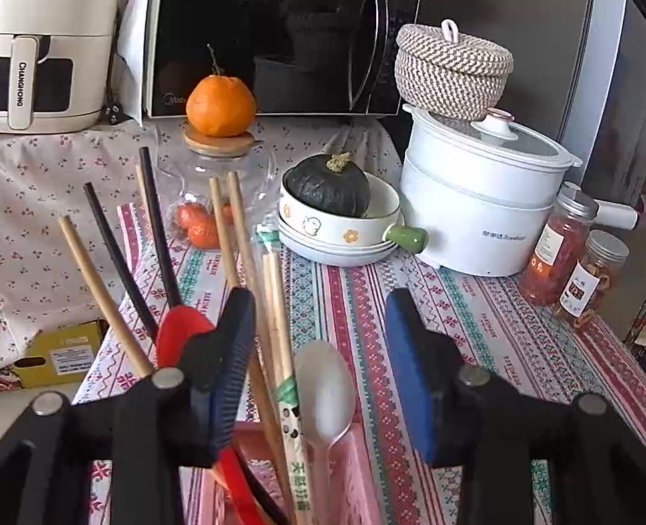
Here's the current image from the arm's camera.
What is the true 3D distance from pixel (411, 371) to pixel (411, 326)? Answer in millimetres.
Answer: about 15 millimetres
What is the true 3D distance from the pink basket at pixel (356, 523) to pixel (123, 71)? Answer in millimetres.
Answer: about 602 millimetres
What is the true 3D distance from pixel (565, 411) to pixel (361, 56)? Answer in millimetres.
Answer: about 651 millimetres
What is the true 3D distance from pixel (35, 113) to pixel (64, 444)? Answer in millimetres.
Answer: about 541 millimetres
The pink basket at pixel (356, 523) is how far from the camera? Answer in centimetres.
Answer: about 16.6 centimetres
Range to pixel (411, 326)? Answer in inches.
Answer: about 4.1 inches
